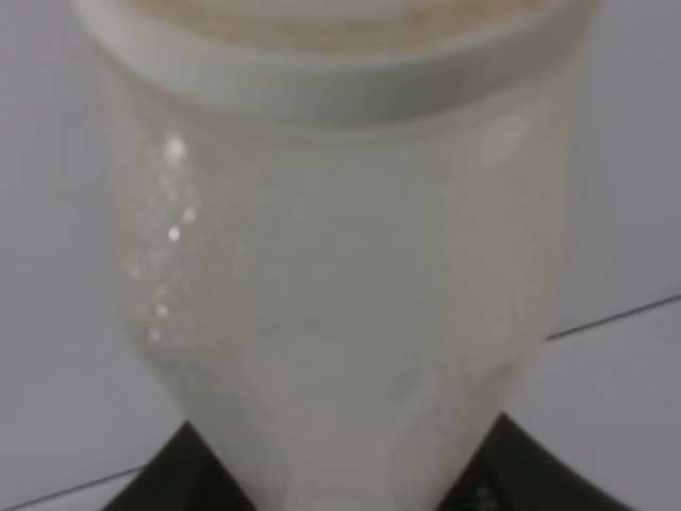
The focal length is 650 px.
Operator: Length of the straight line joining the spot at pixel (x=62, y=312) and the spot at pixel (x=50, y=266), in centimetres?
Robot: 2.0
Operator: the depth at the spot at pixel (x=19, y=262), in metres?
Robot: 0.236
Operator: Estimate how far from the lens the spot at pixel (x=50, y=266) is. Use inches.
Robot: 9.4
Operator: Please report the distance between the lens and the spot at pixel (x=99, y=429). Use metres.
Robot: 0.275
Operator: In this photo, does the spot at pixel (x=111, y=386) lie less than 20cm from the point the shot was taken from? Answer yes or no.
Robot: No.
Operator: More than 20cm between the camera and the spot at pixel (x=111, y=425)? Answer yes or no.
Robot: Yes.
